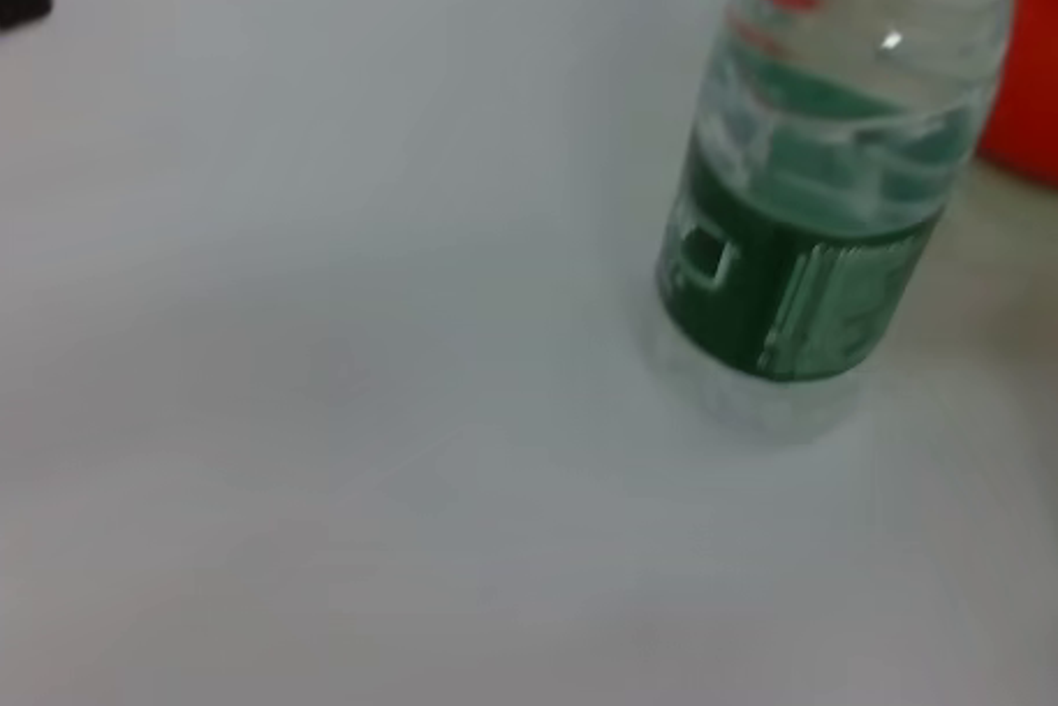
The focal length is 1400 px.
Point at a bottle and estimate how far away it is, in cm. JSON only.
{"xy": [853, 68], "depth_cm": 26.8}
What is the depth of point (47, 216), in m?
0.37
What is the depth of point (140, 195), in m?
0.38
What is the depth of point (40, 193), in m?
0.37
